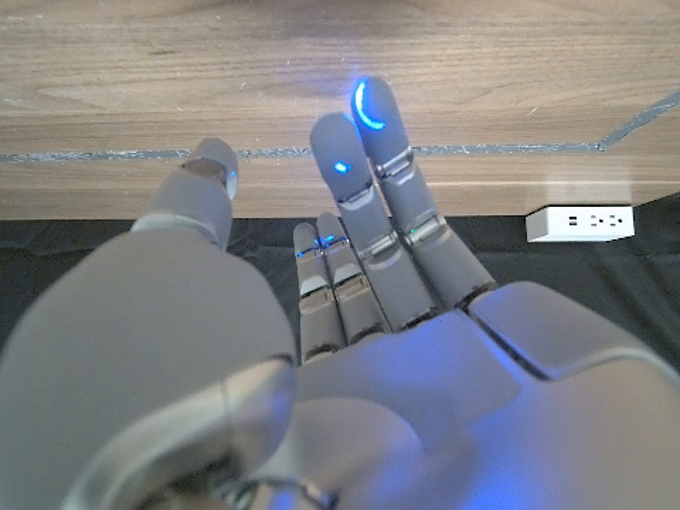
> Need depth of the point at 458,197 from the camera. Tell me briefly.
Roughly 46 cm.
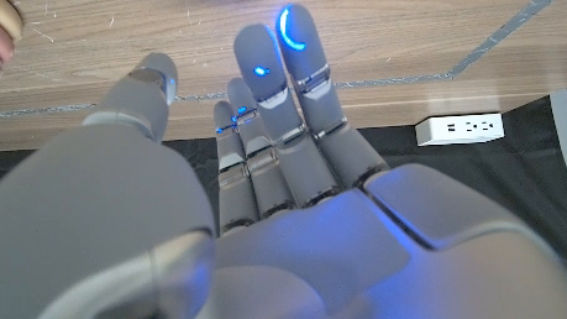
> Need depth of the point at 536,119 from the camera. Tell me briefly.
Roughly 57 cm.
